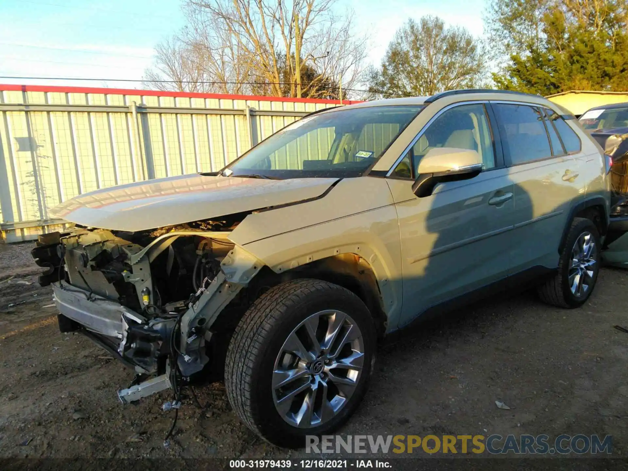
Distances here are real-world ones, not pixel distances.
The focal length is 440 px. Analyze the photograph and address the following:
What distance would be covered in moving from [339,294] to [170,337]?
33.8 inches

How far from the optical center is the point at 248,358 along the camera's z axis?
2066 millimetres

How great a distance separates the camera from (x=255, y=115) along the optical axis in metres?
10.4

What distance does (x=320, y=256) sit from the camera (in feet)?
7.54

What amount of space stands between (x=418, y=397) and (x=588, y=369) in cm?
130

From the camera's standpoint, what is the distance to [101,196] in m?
2.86

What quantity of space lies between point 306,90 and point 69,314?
25931mm

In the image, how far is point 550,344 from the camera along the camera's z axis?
3.46 m

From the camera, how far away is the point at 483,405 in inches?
106

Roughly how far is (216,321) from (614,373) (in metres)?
2.71

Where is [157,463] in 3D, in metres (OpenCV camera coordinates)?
(-0.79, 1.16, 2.23)

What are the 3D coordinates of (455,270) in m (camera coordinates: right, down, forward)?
(0.93, 0.23, 2.92)

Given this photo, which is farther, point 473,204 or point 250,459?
point 473,204

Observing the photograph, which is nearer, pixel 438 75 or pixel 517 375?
pixel 517 375

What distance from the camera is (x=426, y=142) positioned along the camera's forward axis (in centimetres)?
290

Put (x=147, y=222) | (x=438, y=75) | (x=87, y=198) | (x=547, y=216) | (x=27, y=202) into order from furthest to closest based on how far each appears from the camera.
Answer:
(x=438, y=75) > (x=27, y=202) > (x=547, y=216) > (x=87, y=198) > (x=147, y=222)

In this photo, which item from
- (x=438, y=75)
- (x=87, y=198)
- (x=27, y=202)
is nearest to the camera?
(x=87, y=198)

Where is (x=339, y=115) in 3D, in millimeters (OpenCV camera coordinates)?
(203, -965, 3545)

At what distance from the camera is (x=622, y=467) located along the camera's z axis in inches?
85.2

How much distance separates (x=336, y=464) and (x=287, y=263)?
1.04 metres

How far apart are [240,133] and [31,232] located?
15.3 feet

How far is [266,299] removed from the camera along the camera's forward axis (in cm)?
221
